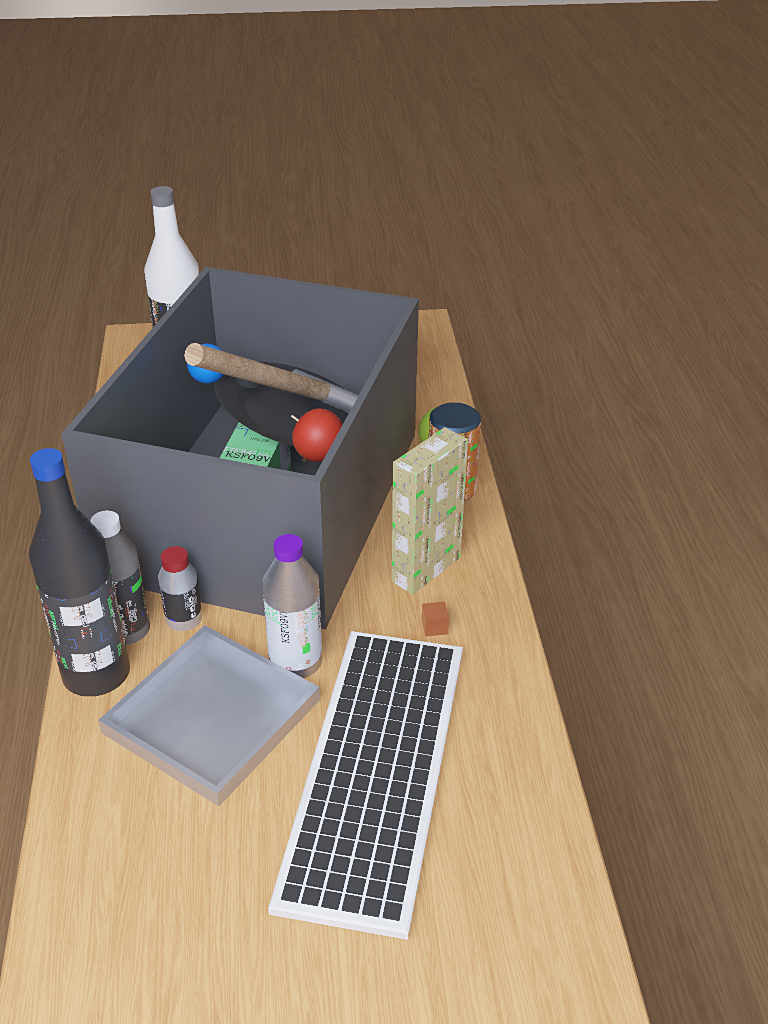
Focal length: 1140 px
### depth of the box at column 428, row 509
(A) 0.60 metres
(B) 1.31 metres
B

### Estimate depth: the keyboard at column 371, row 788.
(A) 1.76 metres
(B) 1.14 metres
B

### Straight-line distance, the tray at column 210, row 713 to the keyboard at column 371, row 788?
(A) 0.13 metres
(B) 0.32 metres
(C) 0.21 metres
C

### Tell me the distance from the camera to the bottle at column 75, row 586.
(A) 1.15 metres
(B) 4.73 metres
(C) 9.62 metres
(D) 2.33 metres
A

### Depth of the tray at column 210, row 713 from the viewer?
(A) 1.23 metres
(B) 1.82 metres
A

